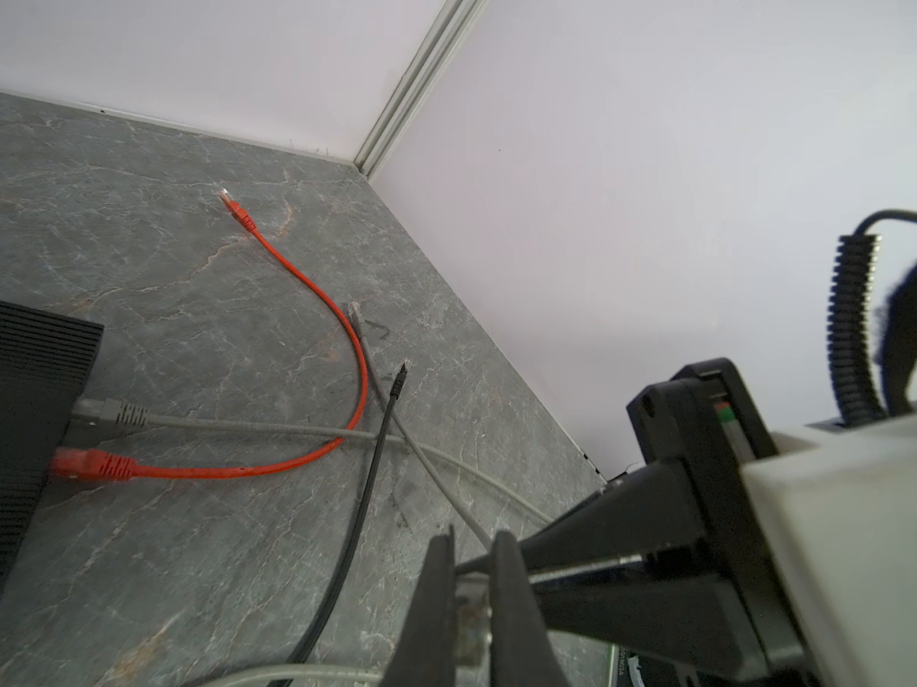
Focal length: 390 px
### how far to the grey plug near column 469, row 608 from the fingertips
0.011m

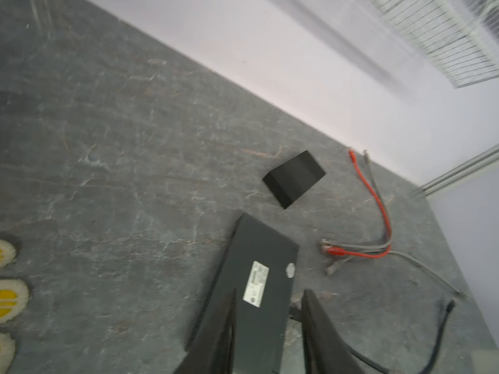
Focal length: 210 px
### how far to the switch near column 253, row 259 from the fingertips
0.186m

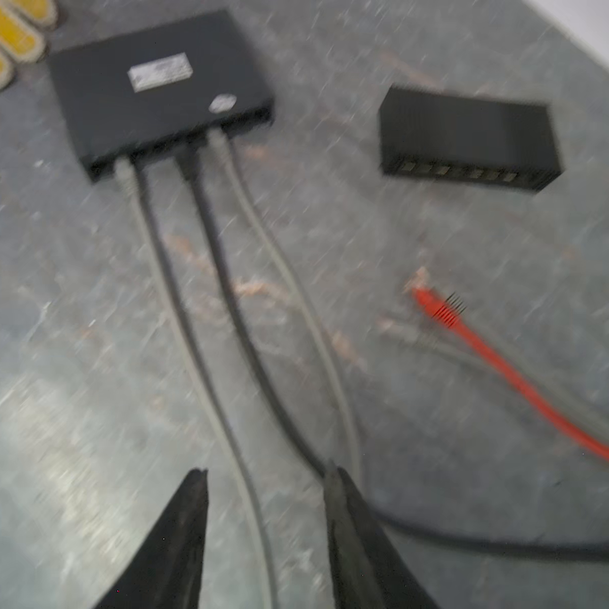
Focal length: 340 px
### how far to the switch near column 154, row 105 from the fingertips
0.269m

